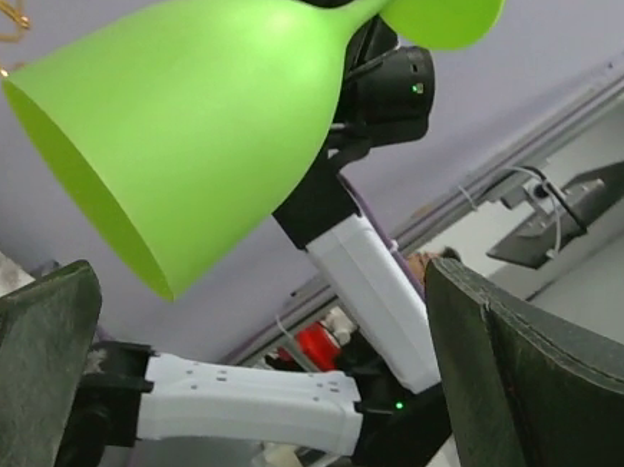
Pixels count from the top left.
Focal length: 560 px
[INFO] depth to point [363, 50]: 29.7 cm
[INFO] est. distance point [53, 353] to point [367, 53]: 23.8 cm
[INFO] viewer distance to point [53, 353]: 11.8 cm
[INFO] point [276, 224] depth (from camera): 77.8 cm
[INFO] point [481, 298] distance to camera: 11.3 cm
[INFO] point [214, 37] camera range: 15.4 cm
